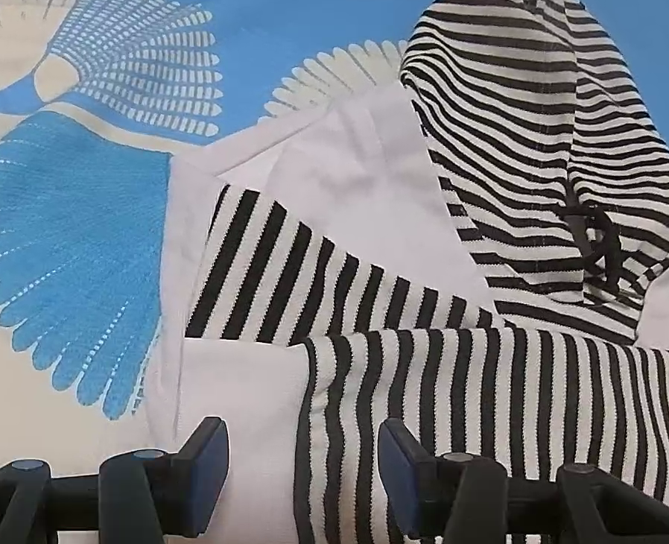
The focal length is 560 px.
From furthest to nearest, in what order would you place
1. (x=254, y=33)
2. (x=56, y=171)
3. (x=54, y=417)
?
1. (x=254, y=33)
2. (x=56, y=171)
3. (x=54, y=417)

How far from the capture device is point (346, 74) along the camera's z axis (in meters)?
0.358

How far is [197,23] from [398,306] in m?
0.244

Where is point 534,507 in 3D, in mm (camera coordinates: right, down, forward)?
(36, 42, 87)

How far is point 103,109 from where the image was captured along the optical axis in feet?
0.969

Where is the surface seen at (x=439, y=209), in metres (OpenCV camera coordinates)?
(0.061, -0.036, 0.310)

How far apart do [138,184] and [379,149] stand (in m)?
0.137

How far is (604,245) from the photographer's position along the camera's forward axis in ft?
0.980

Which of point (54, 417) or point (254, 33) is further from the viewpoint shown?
point (254, 33)

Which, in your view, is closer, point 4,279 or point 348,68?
point 4,279

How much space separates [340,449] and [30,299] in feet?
0.534

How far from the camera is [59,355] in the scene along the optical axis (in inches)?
8.96

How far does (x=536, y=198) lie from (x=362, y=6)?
20.9 cm

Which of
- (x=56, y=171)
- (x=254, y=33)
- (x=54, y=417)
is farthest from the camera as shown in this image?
(x=254, y=33)

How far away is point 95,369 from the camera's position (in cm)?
22.9

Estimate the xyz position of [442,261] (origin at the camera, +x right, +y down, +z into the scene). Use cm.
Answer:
(5.9, -0.6, 29.7)

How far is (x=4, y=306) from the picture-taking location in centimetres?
23.1

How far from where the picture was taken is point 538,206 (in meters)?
0.322

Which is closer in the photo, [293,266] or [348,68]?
[293,266]

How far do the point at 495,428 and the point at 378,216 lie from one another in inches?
5.04

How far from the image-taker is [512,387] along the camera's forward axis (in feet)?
0.833

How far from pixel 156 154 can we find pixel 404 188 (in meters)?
0.141

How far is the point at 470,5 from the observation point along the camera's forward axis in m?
0.376
